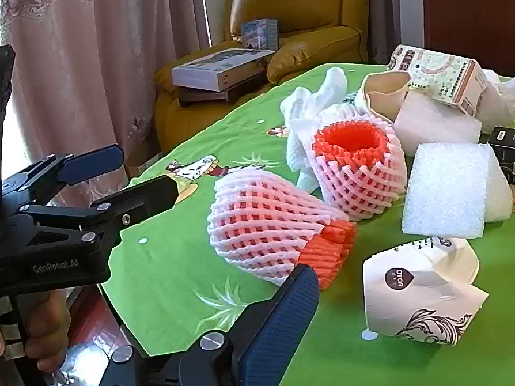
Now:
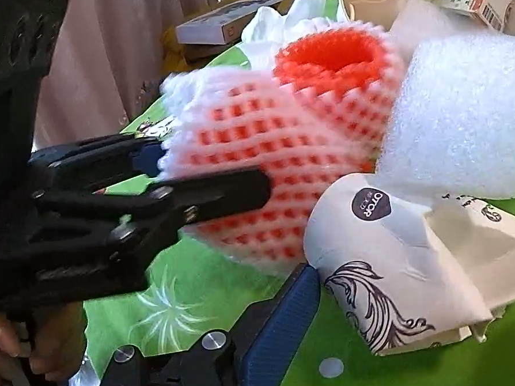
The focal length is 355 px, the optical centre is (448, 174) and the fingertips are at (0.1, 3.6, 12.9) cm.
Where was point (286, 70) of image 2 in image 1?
[321, 147]
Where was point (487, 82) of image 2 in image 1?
[460, 174]
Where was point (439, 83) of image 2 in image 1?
[432, 175]
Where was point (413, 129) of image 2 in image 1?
[420, 203]
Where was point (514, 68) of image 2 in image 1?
[475, 165]
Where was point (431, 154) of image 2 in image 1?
[432, 217]
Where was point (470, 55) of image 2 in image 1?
[449, 156]
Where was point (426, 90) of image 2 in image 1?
[426, 179]
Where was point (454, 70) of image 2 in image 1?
[441, 166]
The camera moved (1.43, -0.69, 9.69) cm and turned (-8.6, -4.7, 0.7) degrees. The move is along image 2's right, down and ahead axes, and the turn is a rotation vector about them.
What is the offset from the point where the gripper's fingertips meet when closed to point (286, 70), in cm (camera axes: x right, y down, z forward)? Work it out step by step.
Same point in image 1: (321, 147)
Lens distortion: too large to triangulate
Depth: about 15.5 cm
Right of the camera: about -7.9 cm
Down from the camera: about -5.1 cm
From the fingertips = (right, down, depth) - fingertips = (-7.9, -5.1, 15.5) - (0.1, 3.6, 12.9) = (-8.0, -8.7, 2.6) cm
Between the fingers? no
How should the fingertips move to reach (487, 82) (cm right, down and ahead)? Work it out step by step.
Same point in image 1: (460, 174)
Lens distortion: too large to triangulate
Depth: about 11.1 cm
Right of the camera = (x - centre x) * depth / focal length = (487 - 448) * 11.1 / 355 = 1.2 cm
Down from the camera = (y - centre y) * depth / focal length = (82 - 174) * 11.1 / 355 = -2.9 cm
From the fingertips = (right, down, depth) - fingertips = (1.2, -2.9, 11.1) - (0.1, 3.6, 12.9) = (1.1, -6.5, -1.8) cm
Between the fingers? no
